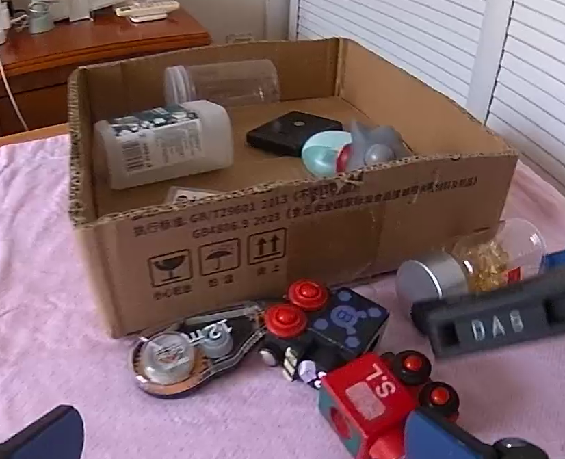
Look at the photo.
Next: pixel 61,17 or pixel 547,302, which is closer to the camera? pixel 547,302
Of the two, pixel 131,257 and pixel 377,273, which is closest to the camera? pixel 131,257
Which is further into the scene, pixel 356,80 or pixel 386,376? pixel 356,80
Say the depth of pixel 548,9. 21.9in
